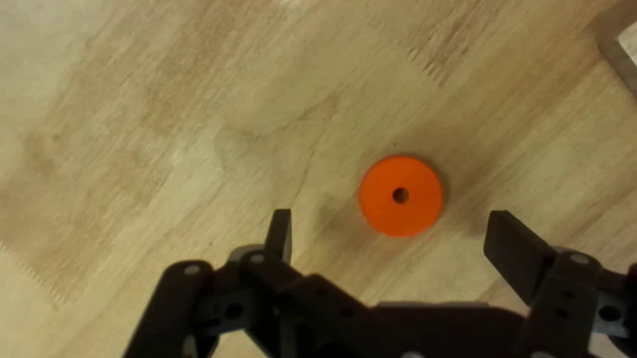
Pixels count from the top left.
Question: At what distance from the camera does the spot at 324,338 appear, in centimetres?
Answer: 8.1

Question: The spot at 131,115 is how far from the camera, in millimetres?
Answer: 187

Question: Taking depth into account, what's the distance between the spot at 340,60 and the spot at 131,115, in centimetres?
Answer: 11.0

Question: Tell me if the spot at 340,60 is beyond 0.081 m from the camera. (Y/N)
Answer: Y.

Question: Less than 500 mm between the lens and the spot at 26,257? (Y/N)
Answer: Y.

